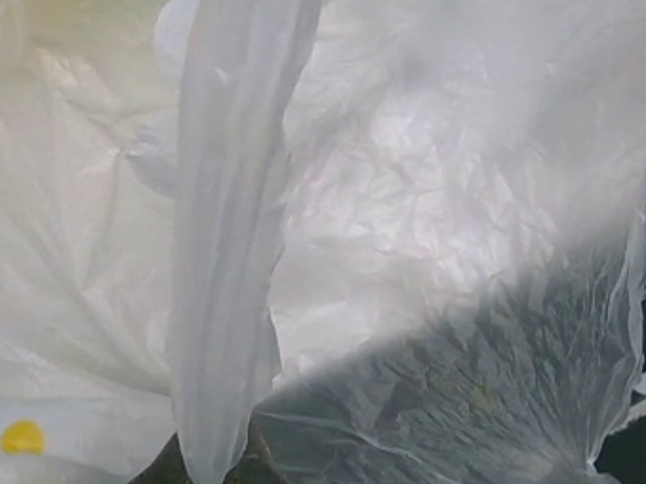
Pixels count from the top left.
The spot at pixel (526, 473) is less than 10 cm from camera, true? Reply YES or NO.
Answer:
NO
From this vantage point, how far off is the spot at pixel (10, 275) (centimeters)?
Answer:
approximately 26.4 cm
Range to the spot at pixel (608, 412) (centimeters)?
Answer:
approximately 39.9 cm
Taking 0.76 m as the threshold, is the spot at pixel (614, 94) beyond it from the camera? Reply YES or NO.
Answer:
NO
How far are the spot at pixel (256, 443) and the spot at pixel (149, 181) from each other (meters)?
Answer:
approximately 0.186 m
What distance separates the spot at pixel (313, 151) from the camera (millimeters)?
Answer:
approximately 326 mm
